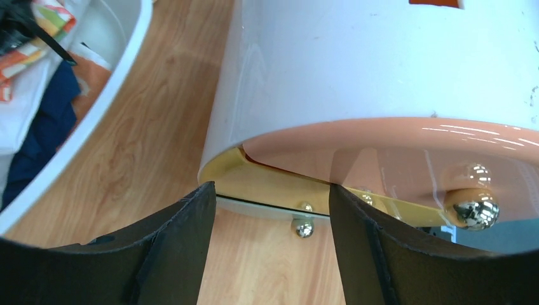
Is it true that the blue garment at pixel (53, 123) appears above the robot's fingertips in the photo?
Yes
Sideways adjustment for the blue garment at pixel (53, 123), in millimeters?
Left 166 mm
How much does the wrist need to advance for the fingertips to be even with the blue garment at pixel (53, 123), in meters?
Approx. 0.066 m
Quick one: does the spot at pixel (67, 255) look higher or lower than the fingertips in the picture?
Lower
